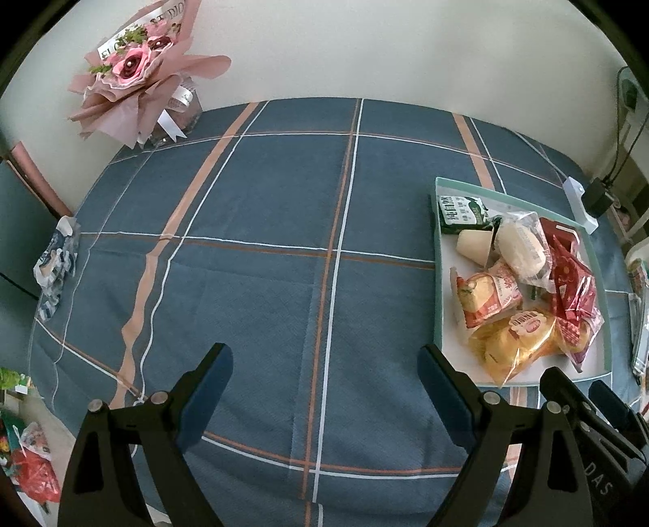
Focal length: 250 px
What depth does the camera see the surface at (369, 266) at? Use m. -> 0.251
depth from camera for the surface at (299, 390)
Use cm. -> 20.1
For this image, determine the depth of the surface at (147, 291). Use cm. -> 25.0
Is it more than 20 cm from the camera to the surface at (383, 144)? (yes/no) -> Yes.
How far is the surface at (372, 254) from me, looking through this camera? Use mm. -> 258
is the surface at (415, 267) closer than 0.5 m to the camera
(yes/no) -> Yes.
